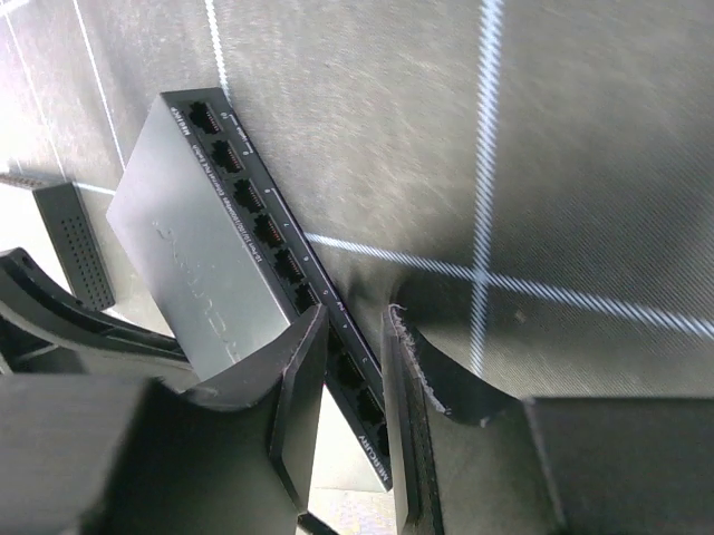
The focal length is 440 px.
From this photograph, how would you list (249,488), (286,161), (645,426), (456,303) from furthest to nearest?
1. (286,161)
2. (456,303)
3. (249,488)
4. (645,426)

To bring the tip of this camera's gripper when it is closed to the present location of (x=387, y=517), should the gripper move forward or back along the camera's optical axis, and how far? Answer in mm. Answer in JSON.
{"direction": "forward", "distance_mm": 55}

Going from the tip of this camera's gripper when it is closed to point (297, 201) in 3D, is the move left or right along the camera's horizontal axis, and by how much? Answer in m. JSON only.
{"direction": "left", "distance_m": 0.020}

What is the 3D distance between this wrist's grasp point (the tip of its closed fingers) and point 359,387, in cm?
2.7

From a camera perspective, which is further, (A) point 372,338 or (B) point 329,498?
(B) point 329,498

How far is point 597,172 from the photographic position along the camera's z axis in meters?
0.10

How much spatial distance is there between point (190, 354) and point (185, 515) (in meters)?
0.18

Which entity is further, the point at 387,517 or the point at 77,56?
the point at 77,56

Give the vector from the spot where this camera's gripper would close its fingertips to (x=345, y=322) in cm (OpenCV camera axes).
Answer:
(-0.2, 0.3, 1.2)

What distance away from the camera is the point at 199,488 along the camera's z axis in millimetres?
45

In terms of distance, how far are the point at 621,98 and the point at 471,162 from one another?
3.6cm

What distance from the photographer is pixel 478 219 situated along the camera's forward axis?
0.12m

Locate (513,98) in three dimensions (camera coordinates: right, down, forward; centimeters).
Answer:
(3.6, -3.9, 10.0)

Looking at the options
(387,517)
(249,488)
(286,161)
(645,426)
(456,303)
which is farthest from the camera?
(387,517)

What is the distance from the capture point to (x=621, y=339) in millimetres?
105

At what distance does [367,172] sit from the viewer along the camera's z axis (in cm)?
13.6

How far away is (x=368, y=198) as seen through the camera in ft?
0.46

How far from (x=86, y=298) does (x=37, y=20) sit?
0.603 feet

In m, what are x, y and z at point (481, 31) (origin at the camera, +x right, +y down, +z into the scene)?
(0.028, -0.054, 0.099)

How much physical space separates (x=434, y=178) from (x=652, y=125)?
52 millimetres

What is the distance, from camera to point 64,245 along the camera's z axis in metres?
0.31

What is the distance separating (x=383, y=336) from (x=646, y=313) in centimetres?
7.5

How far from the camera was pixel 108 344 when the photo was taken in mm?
201

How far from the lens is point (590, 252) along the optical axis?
102 mm

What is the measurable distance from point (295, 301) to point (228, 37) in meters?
0.10

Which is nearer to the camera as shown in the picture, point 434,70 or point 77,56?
point 434,70

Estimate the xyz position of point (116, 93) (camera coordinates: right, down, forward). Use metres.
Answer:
(-0.122, -0.088, 0.218)
